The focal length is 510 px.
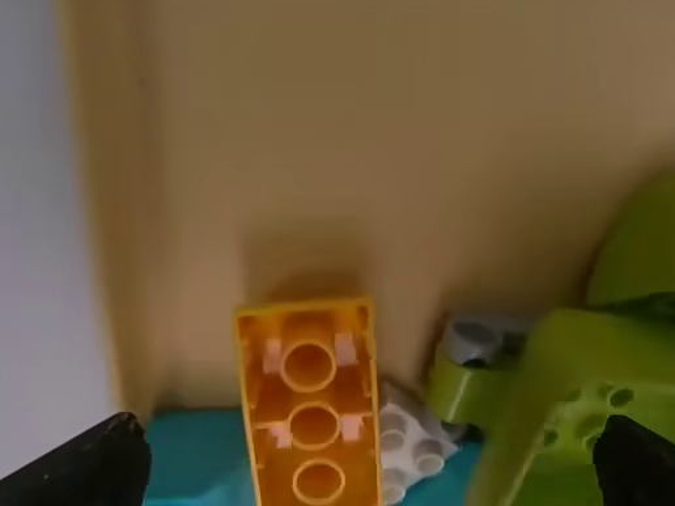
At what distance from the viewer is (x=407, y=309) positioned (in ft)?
0.459

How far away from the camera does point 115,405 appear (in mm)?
139

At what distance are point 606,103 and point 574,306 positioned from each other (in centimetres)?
5.8

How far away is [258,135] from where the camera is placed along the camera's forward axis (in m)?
0.116

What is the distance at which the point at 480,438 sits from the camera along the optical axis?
14.8cm

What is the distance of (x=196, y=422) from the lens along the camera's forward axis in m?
0.147

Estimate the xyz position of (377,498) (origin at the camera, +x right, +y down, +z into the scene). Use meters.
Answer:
(0.011, 0.065, 0.133)

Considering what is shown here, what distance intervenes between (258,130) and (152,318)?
5.7 cm

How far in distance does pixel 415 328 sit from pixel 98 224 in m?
0.085

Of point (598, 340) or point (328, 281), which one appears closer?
point (598, 340)

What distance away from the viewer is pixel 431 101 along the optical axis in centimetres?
11.5

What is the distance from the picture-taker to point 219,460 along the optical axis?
0.137m

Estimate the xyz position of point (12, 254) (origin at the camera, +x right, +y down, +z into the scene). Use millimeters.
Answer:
(-77, 0, 125)

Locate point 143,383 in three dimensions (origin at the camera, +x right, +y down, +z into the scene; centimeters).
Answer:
(-5.4, 3.6, 14.4)

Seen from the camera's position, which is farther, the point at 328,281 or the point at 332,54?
the point at 328,281

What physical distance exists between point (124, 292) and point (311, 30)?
0.077 meters

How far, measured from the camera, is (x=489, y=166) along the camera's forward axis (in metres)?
0.123

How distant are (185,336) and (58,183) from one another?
0.049 m

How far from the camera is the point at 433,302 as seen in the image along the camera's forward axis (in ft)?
0.459

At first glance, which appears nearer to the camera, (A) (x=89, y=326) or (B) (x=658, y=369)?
(B) (x=658, y=369)

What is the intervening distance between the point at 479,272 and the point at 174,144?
8.3 cm
